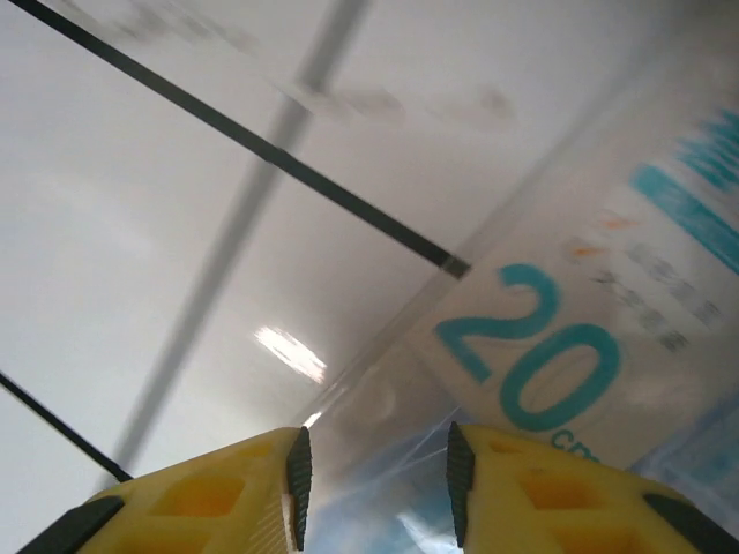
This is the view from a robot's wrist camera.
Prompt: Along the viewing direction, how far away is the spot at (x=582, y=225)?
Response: 9.2 centimeters

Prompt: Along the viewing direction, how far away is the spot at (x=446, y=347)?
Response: 10.2 centimeters

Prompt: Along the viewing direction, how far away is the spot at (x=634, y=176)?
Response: 8.8 centimeters

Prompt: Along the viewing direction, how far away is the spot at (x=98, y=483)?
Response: 13.2 centimeters

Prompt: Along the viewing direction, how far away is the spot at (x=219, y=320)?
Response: 11.6 centimeters

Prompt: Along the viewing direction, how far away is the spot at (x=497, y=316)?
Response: 9.8 centimeters

